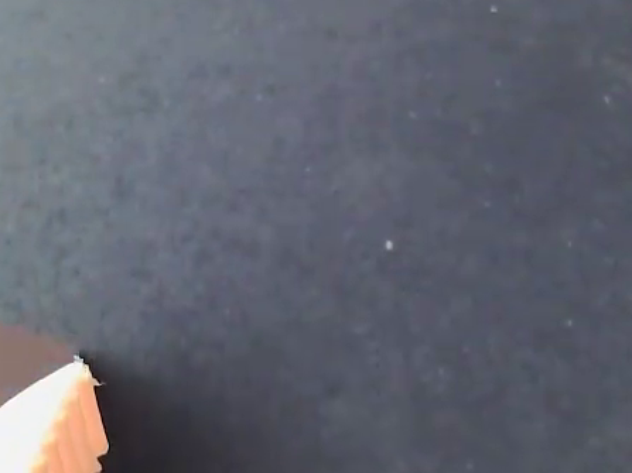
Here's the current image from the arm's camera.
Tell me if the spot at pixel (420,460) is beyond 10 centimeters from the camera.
yes
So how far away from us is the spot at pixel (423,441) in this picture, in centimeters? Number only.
29.6
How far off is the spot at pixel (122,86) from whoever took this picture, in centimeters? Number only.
37.7
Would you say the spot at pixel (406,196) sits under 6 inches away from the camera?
no
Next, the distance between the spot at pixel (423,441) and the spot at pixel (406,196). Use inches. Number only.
4.0
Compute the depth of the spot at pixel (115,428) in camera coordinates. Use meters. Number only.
0.323
